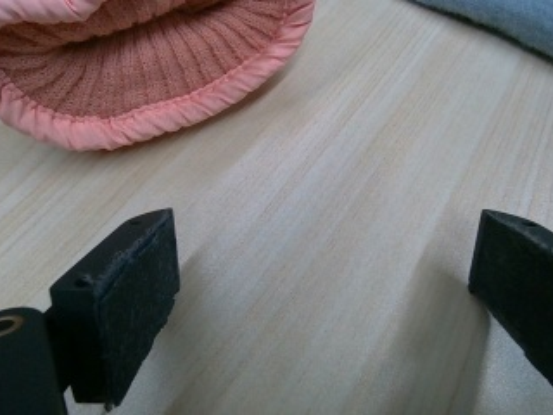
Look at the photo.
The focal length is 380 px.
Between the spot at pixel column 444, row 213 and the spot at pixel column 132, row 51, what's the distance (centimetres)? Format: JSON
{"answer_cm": 10.5}
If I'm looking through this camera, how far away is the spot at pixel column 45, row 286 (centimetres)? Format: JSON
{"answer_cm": 10.6}
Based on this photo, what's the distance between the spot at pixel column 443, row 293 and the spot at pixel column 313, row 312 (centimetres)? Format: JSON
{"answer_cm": 3.7}
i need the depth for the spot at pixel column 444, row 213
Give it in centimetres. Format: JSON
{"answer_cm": 11.3}
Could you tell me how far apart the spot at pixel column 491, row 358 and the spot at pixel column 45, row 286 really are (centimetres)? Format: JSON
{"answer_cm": 12.2}
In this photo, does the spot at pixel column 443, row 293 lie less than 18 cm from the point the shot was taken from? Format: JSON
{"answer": true}
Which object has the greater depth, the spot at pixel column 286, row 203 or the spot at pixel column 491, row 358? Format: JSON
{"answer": "spot at pixel column 286, row 203"}
